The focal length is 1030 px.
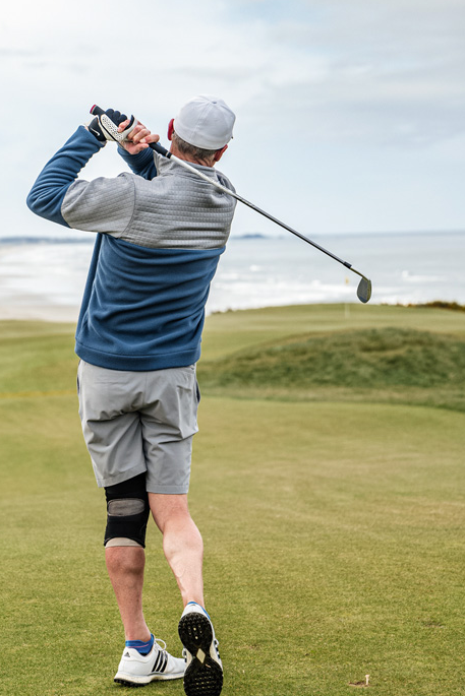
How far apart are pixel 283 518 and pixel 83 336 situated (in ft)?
11.8

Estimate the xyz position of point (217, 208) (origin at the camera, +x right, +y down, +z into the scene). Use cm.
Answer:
(-6, -52, 396)

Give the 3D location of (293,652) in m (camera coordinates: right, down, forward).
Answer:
(0.24, 1.21, 4.03)

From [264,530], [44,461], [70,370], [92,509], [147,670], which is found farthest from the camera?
[70,370]

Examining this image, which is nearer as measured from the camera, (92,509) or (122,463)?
(122,463)

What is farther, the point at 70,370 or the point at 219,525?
the point at 70,370

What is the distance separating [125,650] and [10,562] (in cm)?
222

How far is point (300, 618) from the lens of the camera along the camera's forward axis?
14.9ft

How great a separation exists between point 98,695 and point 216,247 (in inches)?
68.4

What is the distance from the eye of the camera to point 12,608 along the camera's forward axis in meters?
4.79

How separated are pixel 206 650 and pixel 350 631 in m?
1.07

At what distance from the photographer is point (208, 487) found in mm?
9094

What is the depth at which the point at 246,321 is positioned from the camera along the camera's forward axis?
40994 millimetres

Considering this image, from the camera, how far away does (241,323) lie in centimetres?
4029

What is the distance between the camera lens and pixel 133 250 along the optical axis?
3.83 m

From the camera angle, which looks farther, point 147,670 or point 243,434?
point 243,434

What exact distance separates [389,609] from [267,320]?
1441 inches

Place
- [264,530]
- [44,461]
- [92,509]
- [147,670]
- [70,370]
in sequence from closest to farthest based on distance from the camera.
[147,670]
[264,530]
[92,509]
[44,461]
[70,370]

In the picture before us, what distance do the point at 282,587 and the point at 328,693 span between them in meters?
1.56

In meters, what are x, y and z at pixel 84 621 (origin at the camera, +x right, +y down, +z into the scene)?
(-0.67, 1.24, 4.61)

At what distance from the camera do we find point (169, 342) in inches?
156

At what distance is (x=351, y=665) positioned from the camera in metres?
3.87

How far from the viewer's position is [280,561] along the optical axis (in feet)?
18.7
